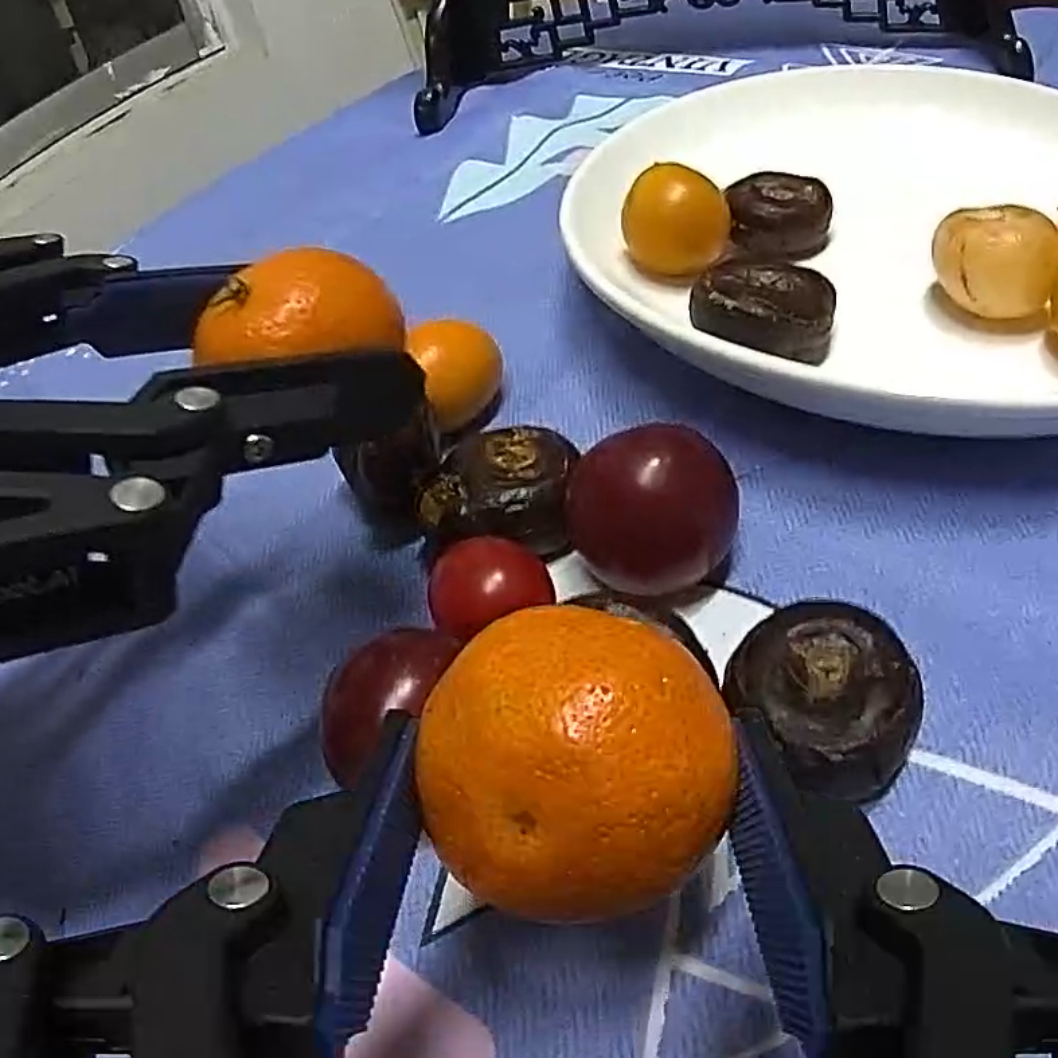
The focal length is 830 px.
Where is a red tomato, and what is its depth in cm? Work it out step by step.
Location: (491, 584)
Opposite edges: (429, 608), (539, 557)
Size in pixels = sqrt((539 - 429)^2 + (608 - 557)^2) = 121 px
Physical size ≈ 2.7 cm
Distance = focal length * physical size / size in pixels = 830 * 2.7 / 121 = 18.5 cm
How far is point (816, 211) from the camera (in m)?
0.26
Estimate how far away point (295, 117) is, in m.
1.29
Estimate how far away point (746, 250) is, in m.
0.27
